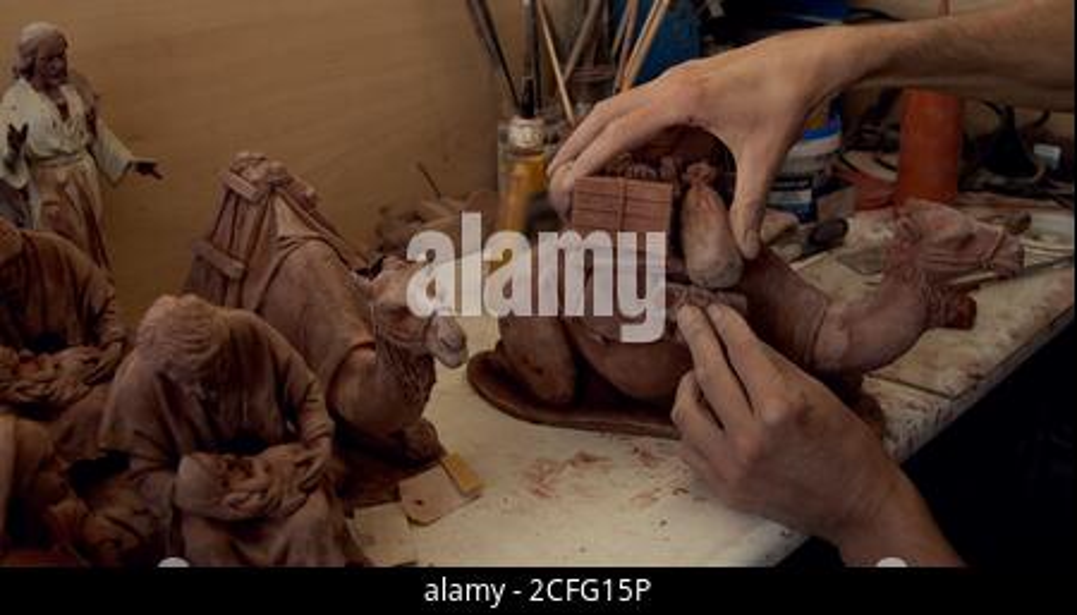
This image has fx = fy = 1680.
Point x=982, y=331 or the unfired clay sculpture at x=776, y=309: which one is nearer the camera?
unfired clay sculpture at x=776, y=309
how much further is point x=903, y=386 than point x=22, y=367 from the cam
Measure in meters. Leave out the unit.
0.178
How far off is point x=228, y=273 from whoever took this picture? Measure in meters. Leave out the unit.
0.856
Report the point-to-point distance between the unfired clay sculpture at x=776, y=309 and point x=228, y=273. Measure in meters. Leave out the unit.
0.282
Judging from the image, how far is point x=982, y=331 from point x=903, y=386? Measure in meters. Leave out the unit.
0.090
